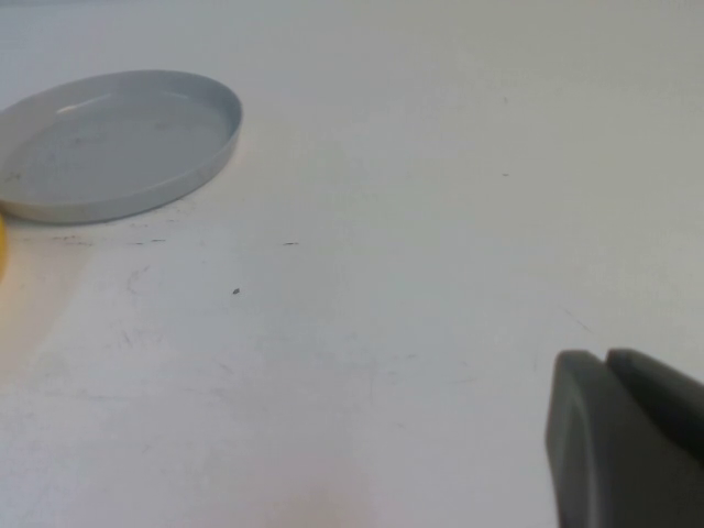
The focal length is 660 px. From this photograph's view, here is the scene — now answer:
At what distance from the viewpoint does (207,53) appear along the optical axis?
0.543 meters

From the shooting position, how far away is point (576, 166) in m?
0.404

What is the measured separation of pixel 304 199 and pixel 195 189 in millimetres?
66

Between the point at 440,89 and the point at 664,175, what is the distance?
6.62 inches

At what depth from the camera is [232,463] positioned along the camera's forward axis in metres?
0.258

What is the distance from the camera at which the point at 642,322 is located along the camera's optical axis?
307 millimetres

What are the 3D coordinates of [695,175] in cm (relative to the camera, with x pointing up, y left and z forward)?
(5.6, -20.7, 39.2)

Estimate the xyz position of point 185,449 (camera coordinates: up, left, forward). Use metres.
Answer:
(-0.070, 0.062, 0.263)

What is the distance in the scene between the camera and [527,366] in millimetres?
290

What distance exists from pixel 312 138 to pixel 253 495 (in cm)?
25.8

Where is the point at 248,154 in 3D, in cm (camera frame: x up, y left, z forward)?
(7.5, 6.1, 42.5)

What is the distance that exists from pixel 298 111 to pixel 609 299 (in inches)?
9.90

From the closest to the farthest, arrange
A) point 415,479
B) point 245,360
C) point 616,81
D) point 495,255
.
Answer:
point 415,479, point 245,360, point 495,255, point 616,81

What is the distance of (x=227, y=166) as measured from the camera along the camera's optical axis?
16.35 inches

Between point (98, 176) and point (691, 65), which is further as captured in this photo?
point (691, 65)

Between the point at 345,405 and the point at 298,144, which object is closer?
the point at 345,405

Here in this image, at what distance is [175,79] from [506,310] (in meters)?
0.302

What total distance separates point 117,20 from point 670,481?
0.631 meters

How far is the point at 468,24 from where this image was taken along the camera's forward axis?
57.4 cm

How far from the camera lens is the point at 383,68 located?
51.4 centimetres

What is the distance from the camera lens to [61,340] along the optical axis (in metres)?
0.308

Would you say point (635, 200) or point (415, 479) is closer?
point (415, 479)

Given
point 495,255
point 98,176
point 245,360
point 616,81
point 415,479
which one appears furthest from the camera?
point 616,81
